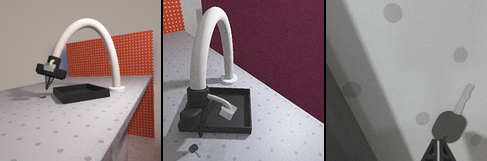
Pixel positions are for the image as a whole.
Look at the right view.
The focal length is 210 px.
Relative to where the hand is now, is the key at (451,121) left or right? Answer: Right
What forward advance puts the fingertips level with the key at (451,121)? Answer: 4.5 centimeters
